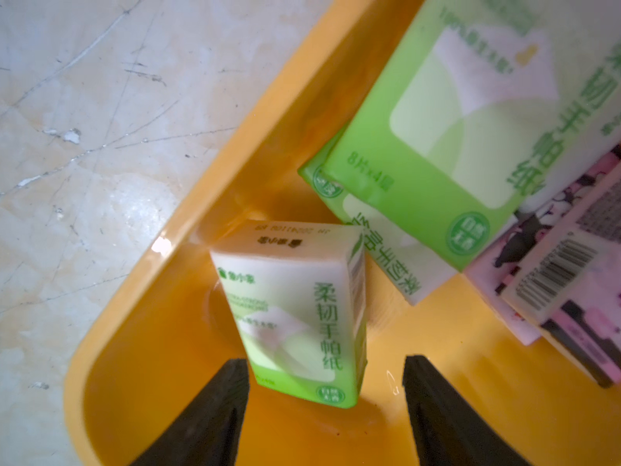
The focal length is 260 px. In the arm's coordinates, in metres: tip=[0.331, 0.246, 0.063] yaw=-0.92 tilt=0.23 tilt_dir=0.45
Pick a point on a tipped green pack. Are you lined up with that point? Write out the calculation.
Tipped green pack: at (302, 319)
Where the gripper would land: (322, 368)
Offset right in the image ~ -0.007 m
Offset up in the image ~ 0.020 m
Image right, in the arm's axes = (cos(yaw), sin(yaw)) = (cos(-0.92), sin(-0.92)) = (0.606, -0.796)
Image up, in the arm's axes = (-sin(yaw), cos(yaw)) = (0.796, 0.606)
Move = offset right * image right + offset up * image up = -0.007 * (0.606, -0.796) + 0.020 * (0.796, 0.606) = (0.012, 0.018) m
Target = tip + move = (0.331, 0.246) + (0.012, 0.018) = (0.343, 0.264) m
Length of the move = sqrt(0.012**2 + 0.018**2) = 0.022 m
Lined up (within 0.02 m)? 0.022 >= 0.02, so no
